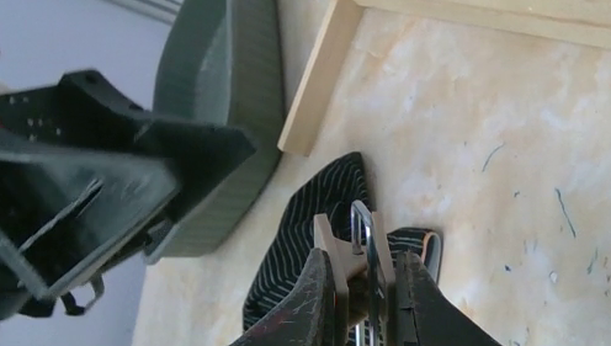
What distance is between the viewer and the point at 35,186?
24.8 centimetres

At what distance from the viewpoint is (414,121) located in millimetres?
327

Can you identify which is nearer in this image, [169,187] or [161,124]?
[169,187]

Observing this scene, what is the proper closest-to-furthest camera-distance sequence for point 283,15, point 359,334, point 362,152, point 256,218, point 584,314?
point 359,334
point 584,314
point 362,152
point 256,218
point 283,15

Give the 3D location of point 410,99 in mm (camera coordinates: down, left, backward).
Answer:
(-47, -68, -336)

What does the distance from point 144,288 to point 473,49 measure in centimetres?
67.2

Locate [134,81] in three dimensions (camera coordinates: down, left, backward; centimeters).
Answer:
(-14.7, 27.0, -91.8)

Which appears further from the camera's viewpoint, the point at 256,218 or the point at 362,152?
the point at 256,218

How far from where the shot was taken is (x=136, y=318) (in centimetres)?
87.1

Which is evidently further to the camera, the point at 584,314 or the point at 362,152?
the point at 362,152

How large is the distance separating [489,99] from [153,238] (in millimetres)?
198

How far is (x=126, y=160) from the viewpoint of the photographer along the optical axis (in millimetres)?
229

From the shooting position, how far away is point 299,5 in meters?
0.538

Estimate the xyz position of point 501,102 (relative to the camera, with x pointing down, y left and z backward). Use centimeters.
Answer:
(-3.6, -10.1, -26.2)

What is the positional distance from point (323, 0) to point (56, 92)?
0.264 metres

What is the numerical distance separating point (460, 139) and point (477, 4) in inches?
3.02

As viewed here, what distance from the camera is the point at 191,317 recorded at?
0.612m

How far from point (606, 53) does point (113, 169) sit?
212mm

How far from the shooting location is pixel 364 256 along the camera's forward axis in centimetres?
13.7

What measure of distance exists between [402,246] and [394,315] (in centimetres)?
17.9

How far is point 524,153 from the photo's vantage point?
24.2 cm

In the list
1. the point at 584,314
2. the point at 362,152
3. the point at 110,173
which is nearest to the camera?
the point at 584,314

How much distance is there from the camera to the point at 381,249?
133 mm
